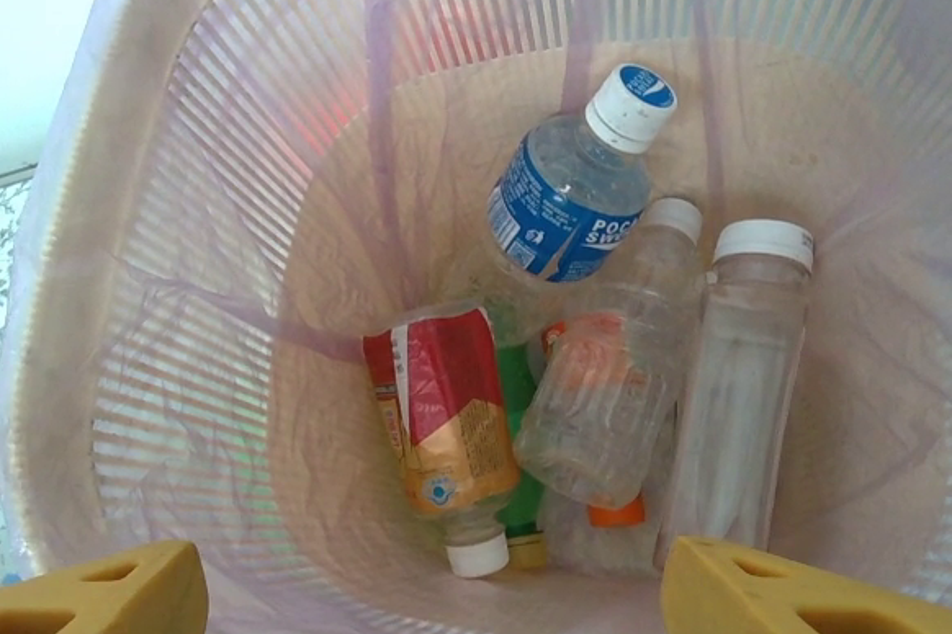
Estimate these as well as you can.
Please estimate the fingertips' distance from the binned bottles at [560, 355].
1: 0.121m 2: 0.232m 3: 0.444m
2
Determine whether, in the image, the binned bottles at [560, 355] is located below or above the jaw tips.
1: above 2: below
1
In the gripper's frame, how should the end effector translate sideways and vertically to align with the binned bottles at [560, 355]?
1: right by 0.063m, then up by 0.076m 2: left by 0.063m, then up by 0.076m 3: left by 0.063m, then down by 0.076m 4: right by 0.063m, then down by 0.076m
4
